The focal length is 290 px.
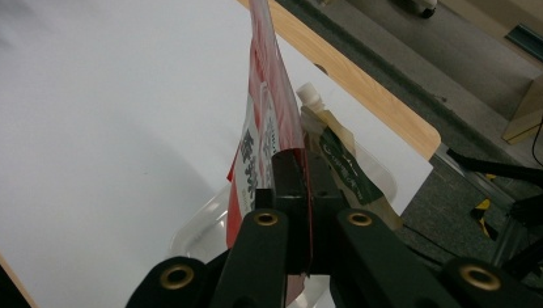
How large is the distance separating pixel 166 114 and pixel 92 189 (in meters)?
0.136

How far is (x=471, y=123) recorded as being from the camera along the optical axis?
137.4cm

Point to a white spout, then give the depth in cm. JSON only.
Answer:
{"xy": [310, 96], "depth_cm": 26.5}

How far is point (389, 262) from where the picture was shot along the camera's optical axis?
0.056 metres

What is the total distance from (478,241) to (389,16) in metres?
1.251

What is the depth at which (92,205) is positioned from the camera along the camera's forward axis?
1.102 feet

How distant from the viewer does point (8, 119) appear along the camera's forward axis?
0.361 m

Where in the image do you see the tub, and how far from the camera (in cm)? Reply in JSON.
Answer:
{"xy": [203, 233], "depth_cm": 34.3}

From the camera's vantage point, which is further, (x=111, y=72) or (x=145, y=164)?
(x=111, y=72)

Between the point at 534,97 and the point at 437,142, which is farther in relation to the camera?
the point at 534,97

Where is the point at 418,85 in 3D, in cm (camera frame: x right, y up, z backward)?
(73.3, 34.1, -141.7)

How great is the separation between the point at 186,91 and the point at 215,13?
0.182 m

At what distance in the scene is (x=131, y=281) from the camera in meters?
0.310

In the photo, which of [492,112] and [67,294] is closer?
[67,294]

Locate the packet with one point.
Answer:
(271, 109)

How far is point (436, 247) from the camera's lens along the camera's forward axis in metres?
1.085

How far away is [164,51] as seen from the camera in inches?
17.93

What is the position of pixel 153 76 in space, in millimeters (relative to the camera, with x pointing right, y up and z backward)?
(-179, 118, -431)

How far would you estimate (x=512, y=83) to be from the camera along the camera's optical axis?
1.565m

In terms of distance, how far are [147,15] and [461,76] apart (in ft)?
5.276
